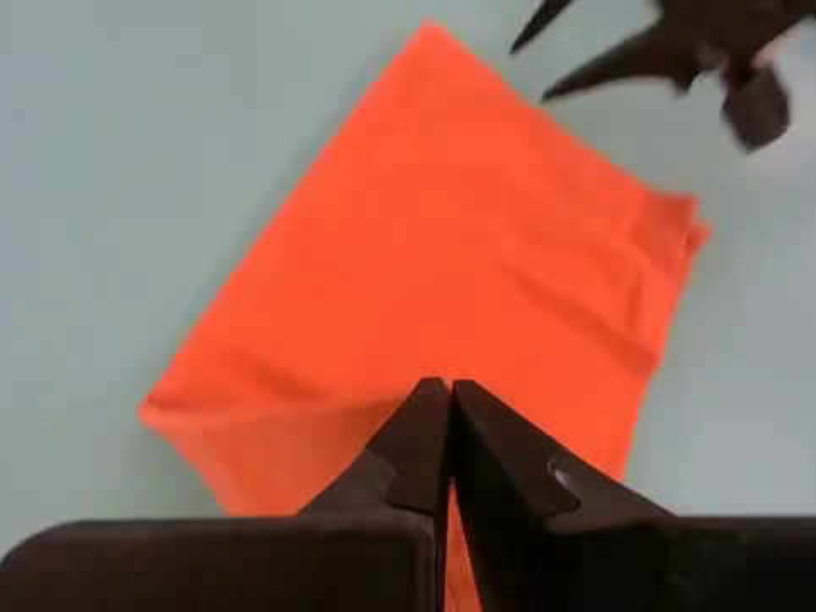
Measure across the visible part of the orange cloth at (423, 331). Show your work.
Real span ≈ 25.0 cm
Edges: (268, 226), (622, 465)
Apparent span = sqrt((622 - 268)^2 + (465 - 226)^2) = 427 px
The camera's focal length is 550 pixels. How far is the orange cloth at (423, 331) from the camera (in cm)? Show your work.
Depth = focal length * real span / apparent span = 550 * 25.0 / 427 = 32.2 cm
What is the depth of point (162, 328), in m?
0.261
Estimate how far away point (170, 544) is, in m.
0.035
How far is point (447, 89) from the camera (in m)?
0.365
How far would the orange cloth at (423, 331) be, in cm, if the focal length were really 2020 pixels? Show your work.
Depth = focal length * real span / apparent span = 2020 * 25.0 / 427 = 118.3 cm
